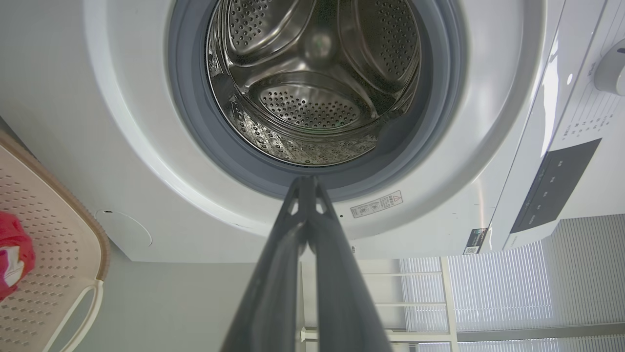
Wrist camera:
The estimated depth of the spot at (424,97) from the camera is 11.2 inches.
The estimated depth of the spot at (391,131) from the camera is 14.2 inches.
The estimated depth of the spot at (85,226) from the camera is 13.0 inches.
